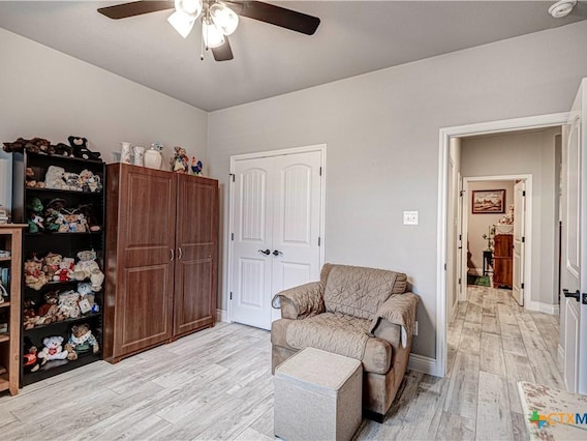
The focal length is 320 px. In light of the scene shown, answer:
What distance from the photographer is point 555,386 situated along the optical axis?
2629 mm

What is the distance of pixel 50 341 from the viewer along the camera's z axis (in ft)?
8.47

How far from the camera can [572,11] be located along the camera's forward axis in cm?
217

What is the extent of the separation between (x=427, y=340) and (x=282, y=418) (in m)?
1.58

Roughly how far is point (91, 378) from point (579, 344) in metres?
3.35

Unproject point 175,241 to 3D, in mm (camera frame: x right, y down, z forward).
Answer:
(-1252, 223, 3299)

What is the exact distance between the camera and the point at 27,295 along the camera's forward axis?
255cm

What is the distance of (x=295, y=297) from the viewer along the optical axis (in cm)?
264

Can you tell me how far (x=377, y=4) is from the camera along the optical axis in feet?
6.91

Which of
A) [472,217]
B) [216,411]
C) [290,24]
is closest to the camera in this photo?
[290,24]

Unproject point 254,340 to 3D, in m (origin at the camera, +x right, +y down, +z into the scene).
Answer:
(-0.43, 1.31, 3.45)

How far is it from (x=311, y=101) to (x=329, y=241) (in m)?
1.54

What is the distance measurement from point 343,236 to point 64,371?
274 cm

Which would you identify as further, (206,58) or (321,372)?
(206,58)

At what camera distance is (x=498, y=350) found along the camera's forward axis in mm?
3290

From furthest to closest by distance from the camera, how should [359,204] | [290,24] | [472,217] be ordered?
[472,217]
[359,204]
[290,24]

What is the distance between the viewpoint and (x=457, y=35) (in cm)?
247

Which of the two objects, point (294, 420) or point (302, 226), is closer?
point (294, 420)

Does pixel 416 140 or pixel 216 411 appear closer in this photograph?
pixel 216 411

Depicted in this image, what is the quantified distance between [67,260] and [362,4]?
305 centimetres

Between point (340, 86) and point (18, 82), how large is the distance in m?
2.85

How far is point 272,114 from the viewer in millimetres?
3749

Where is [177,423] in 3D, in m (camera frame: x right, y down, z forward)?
(-0.74, 1.29, 1.99)
